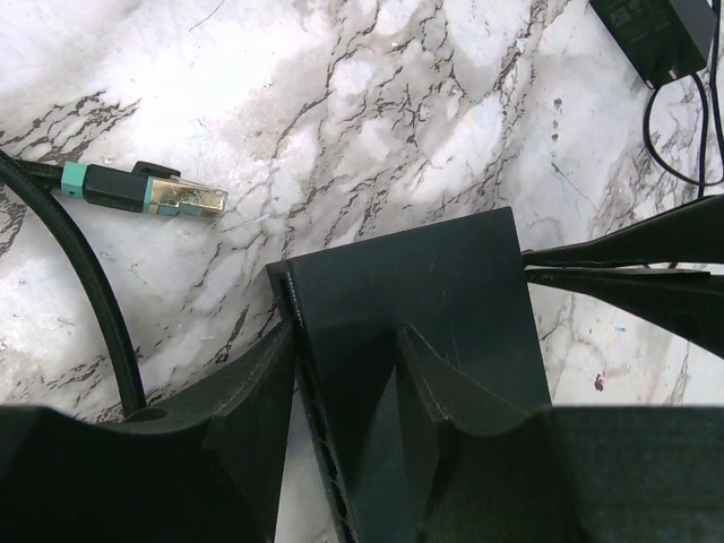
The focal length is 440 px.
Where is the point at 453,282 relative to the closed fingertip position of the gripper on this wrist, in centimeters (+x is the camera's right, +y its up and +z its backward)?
(3.9, 1.7, -1.4)

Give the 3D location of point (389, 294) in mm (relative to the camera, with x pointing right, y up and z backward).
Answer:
(8, -6, -149)

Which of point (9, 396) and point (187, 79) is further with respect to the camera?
point (187, 79)

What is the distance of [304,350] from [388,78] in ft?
0.392

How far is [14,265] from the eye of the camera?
4.79 inches

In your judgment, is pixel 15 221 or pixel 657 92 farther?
pixel 657 92

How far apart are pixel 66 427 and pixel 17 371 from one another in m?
0.107

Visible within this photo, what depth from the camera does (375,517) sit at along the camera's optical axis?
14.5 centimetres

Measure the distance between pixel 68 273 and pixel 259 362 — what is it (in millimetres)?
68

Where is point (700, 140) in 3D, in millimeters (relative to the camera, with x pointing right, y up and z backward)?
(241, 98, -315)

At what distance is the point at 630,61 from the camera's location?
0.275m

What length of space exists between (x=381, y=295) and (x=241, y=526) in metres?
0.081

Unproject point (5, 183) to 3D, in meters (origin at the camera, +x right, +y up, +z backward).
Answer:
(-0.093, 0.024, -0.113)

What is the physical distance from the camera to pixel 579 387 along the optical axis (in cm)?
23.7

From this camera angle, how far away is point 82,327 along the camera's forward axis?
129 mm

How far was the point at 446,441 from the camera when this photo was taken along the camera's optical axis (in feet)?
0.200

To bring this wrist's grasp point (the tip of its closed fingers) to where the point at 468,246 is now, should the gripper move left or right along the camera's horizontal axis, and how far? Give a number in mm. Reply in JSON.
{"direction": "right", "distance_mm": 46}

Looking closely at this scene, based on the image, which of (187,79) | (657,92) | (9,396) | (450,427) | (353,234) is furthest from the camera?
(657,92)

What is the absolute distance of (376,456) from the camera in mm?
145

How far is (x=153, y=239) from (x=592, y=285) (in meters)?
0.153

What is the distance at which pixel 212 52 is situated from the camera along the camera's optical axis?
0.151 m

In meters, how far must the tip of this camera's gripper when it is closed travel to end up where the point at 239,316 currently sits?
0.037

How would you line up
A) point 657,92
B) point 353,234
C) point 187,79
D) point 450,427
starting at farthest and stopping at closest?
point 657,92
point 353,234
point 187,79
point 450,427

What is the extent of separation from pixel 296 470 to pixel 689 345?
28.0 cm

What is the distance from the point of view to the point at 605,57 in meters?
0.262

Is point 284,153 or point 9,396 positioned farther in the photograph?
point 284,153

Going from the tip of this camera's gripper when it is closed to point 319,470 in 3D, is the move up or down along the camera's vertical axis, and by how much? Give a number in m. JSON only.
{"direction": "down", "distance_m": 0.052}
